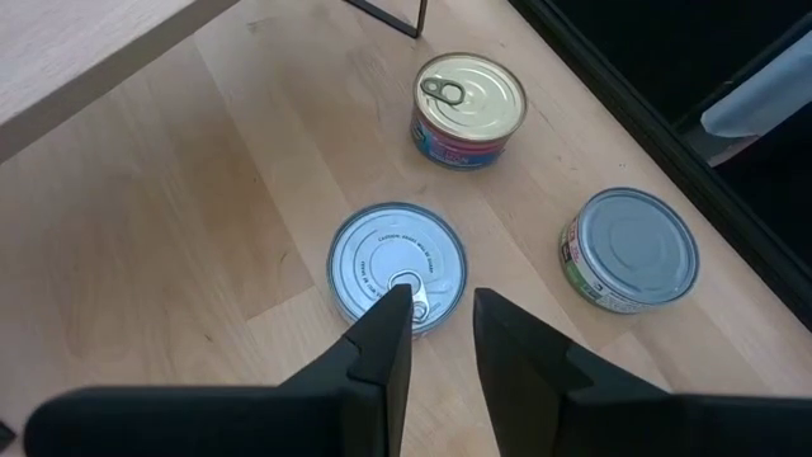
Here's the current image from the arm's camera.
To reach the blue-topped tin at pixel [396, 268], the silvery-topped tin at pixel [629, 248] would have to move horizontally in the image, toward the left.
The horizontal direction the silvery-topped tin at pixel [629, 248] must move in the image to reach the gold-topped tin at pixel [470, 109] is left.
Toward the blue-topped tin at pixel [396, 268], the gold-topped tin at pixel [470, 109] must move in the image in this vertical direction: down.
